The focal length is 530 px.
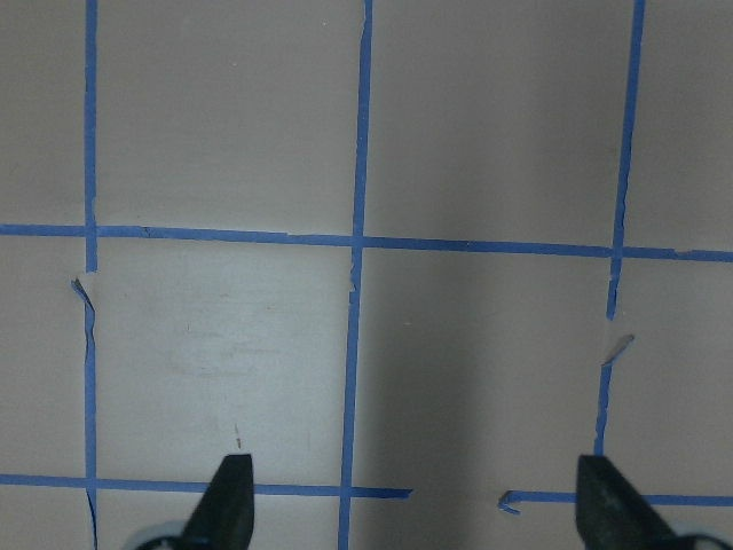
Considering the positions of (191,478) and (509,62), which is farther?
(191,478)

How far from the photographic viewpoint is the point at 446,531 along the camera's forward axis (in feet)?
1.687

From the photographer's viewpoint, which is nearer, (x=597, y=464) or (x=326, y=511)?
(x=597, y=464)

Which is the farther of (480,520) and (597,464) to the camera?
(480,520)

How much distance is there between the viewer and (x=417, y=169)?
47.9 centimetres

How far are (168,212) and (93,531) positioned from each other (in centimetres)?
31.4

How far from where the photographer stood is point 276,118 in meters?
0.471

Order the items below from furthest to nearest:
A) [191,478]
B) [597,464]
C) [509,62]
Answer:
1. [191,478]
2. [509,62]
3. [597,464]

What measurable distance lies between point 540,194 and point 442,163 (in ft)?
0.307

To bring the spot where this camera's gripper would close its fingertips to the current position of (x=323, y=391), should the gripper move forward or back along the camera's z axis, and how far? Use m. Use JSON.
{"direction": "forward", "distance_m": 0.337}

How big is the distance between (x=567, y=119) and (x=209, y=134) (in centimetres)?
32.1

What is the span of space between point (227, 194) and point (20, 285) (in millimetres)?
206

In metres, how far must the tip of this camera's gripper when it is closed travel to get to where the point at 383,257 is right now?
0.334

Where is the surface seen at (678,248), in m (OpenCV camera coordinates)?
(0.287, -0.027, 0.492)

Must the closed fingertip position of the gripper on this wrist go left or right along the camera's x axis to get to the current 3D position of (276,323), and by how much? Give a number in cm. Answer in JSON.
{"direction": "left", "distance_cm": 9.8}

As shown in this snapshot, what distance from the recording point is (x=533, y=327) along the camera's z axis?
49.6cm

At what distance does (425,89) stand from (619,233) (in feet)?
0.723

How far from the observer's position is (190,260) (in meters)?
0.482

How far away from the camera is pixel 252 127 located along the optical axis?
1.547ft

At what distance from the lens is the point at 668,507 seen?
20.39 inches

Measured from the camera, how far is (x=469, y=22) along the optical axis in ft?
1.532

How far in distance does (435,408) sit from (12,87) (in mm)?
476

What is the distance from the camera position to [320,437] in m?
0.502

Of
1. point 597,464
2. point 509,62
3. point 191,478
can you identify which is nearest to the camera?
point 597,464

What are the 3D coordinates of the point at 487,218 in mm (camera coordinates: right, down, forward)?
(107, -54, 485)

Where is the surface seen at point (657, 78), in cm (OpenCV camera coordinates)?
(25.9, -17.9, 47.6)

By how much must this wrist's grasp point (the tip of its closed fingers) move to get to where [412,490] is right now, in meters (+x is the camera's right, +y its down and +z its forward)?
(0.029, 0.147, 0.349)
